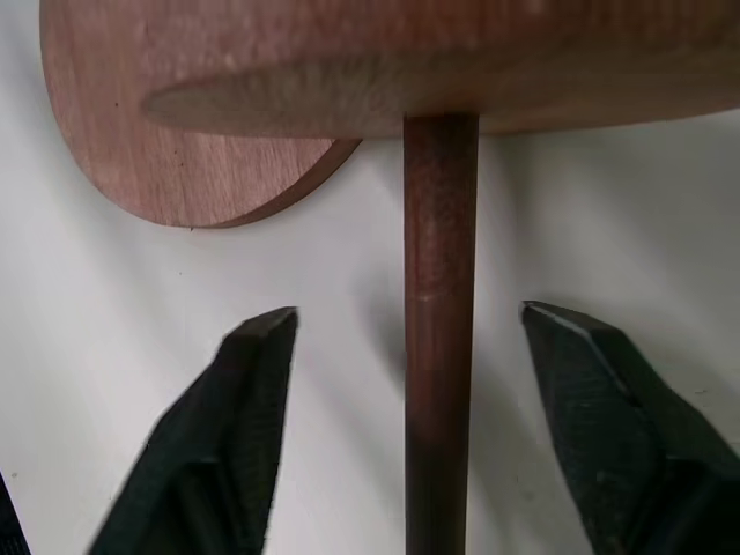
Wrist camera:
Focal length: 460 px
Depth of the point at (634, 224) from the viewer in cm? Return JSON.
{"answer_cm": 10.1}

Any idea how far the point at (340, 300) is from the wooden pole at (441, 337) in cm? Return JSON.
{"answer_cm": 5.9}

Camera-to-wooden pole at (441, 337) range in cm? Return JSON.
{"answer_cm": 8.0}

